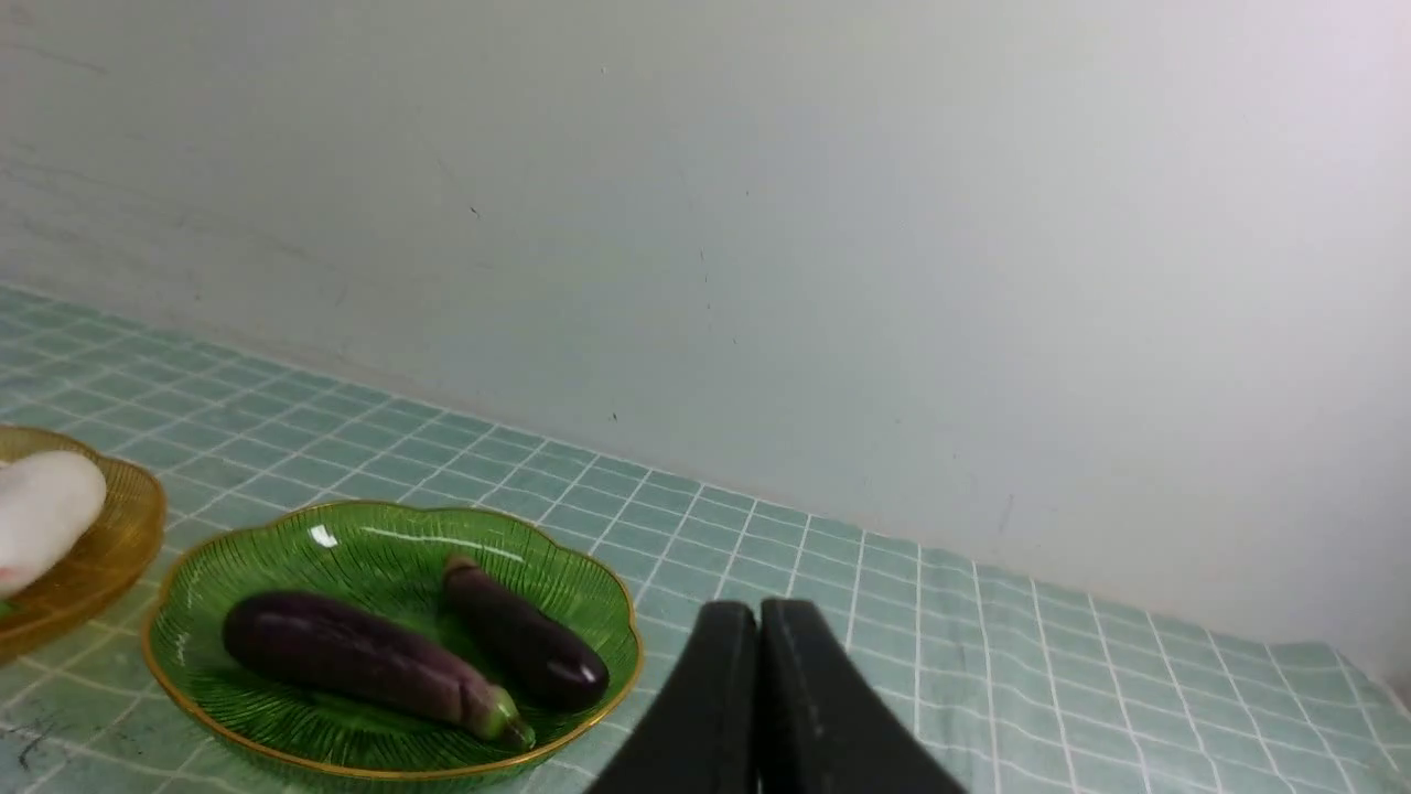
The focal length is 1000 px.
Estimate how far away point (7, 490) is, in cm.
52.4
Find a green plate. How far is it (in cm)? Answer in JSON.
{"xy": [359, 553], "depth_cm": 60.4}
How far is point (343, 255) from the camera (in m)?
0.877
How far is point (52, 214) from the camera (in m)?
0.930
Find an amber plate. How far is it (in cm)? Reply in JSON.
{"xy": [61, 588], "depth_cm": 54.4}
